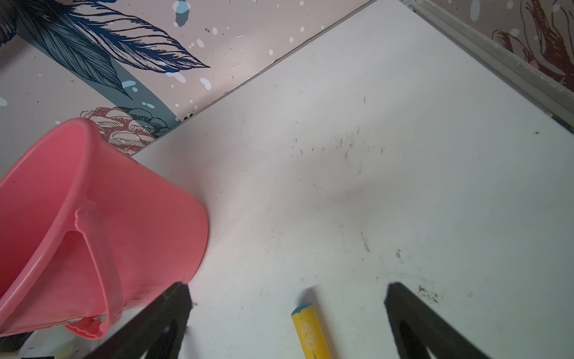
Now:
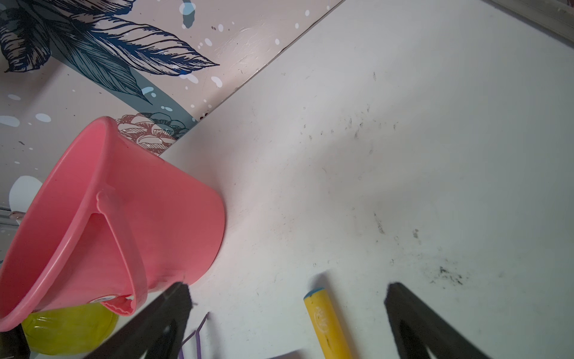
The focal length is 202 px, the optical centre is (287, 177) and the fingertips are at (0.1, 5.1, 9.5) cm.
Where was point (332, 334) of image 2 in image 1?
[319, 350]
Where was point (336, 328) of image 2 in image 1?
[323, 344]
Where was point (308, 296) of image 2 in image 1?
[297, 312]
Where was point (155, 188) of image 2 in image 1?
[140, 198]
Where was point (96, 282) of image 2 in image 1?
[64, 304]
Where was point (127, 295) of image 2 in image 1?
[98, 316]
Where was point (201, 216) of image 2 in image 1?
[185, 226]
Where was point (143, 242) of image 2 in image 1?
[121, 257]
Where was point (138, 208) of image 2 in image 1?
[119, 222]
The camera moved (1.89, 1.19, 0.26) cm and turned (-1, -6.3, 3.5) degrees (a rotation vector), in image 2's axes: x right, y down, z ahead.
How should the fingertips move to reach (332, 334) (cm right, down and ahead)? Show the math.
In image 1: (319, 350)
Lens distortion: small
Without the rotation = (319, 350) rotated by (1, 6.3, -3.5) degrees = (352, 345)
Disparity in x = 352 - 332 = 20 px
Pixels from centre = 352 - 287 = 65 px
Depth = (focal length * move right - pixels from centre * move ahead) / disparity = (202 * 1.89 - 65 * 0.26) / 20 = (381.78 - 16.9) / 20 = 364.88 / 20 = 18.2 cm
Right of the camera ≈ 4.0 cm
Down from the camera ≈ 13.2 cm
Offset = (right, down, depth) - fingertips = (4.0, 13.2, 18.2) - (0.1, 5.1, 9.5) = (3.9, 8.1, 8.7) cm
Between the fingers? no
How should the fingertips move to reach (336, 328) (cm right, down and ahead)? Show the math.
In image 1: (323, 344)
Lens distortion: small
Without the rotation = (323, 344) rotated by (1, 6.3, -3.5) degrees = (356, 340)
Disparity in x = 356 - 336 = 20 px
Pixels from centre = 356 - 287 = 69 px
Depth = (focal length * move right - pixels from centre * move ahead) / disparity = (202 * 1.89 - 69 * 0.26) / 20 = (381.78 - 17.94) / 20 = 363.84 / 20 = 18.2 cm
Right of the camera ≈ 4.4 cm
Down from the camera ≈ 12.8 cm
Offset = (right, down, depth) - fingertips = (4.4, 12.8, 18.2) - (0.1, 5.1, 9.5) = (4.3, 7.7, 8.7) cm
Between the fingers? no
